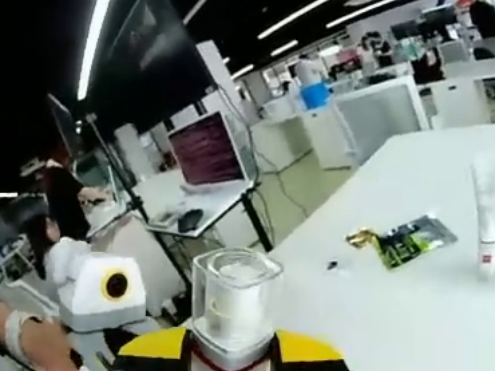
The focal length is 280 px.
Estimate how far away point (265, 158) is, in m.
3.941
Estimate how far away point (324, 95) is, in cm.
282.3
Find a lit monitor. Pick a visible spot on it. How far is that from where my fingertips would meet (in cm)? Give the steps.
Where the fingertips would meet: at (250, 317), depth ≈ 12.8 cm
Lit monitor: at (208, 149), depth ≈ 89.8 cm
Forward = object depth - fingertip depth = 89.8 - 12.8 = 77.0 cm
Right of the fingertips ≈ -7.4 cm
Down from the fingertips ≈ -22.5 cm
Distance = √(forward² + right² + down²) = √(77.0² + (-7.4)² + (-22.5)²) = 80.6 cm
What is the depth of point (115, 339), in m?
0.218
